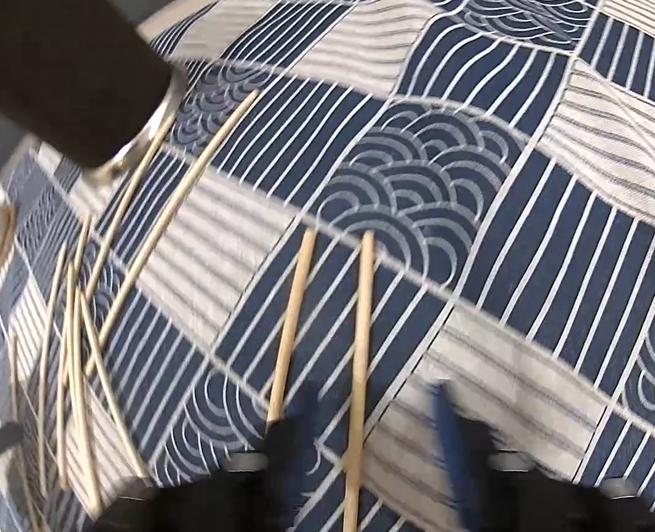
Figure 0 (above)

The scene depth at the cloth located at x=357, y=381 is thirteen centimetres.
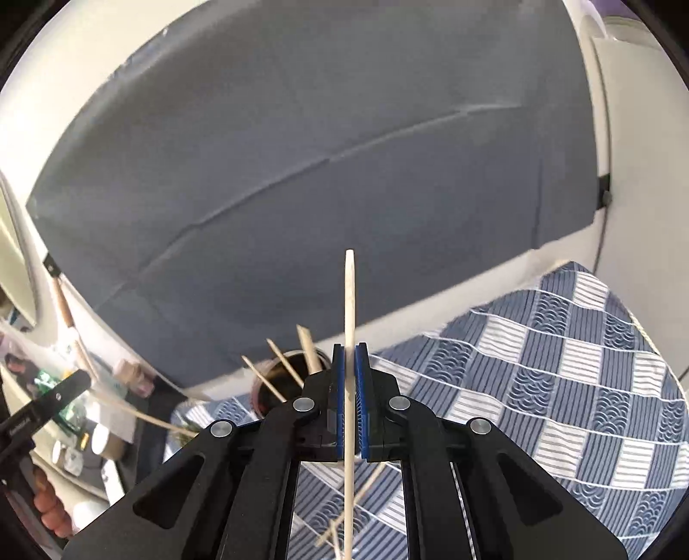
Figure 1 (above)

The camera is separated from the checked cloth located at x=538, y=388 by twenty-nine centimetres.
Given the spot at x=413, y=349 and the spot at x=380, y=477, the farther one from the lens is the spot at x=413, y=349.
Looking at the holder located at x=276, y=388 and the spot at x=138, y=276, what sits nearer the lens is the holder located at x=276, y=388.
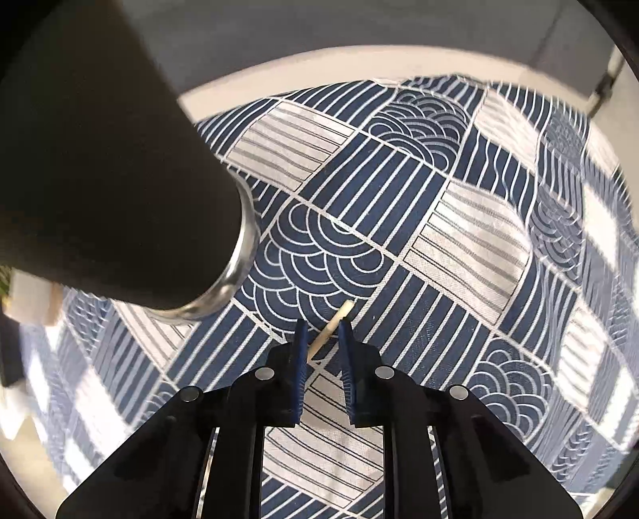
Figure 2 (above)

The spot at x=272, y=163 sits sixteen centimetres from the camera.
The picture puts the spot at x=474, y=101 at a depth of sixteen centimetres.
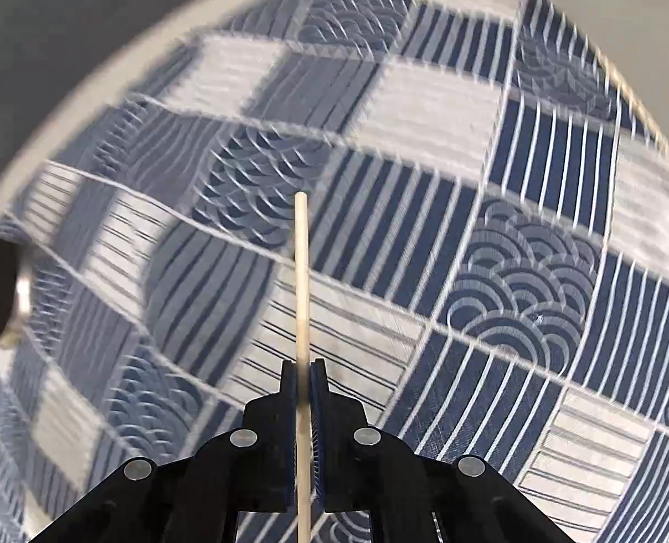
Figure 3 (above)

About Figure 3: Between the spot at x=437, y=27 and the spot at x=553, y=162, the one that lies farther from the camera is the spot at x=437, y=27.
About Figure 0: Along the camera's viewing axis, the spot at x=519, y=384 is eleven centimetres out.
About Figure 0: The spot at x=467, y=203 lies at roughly fourteen centimetres from the camera.
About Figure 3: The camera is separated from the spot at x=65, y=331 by nineteen centimetres.
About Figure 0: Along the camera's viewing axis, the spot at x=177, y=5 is thirty-three centimetres out.
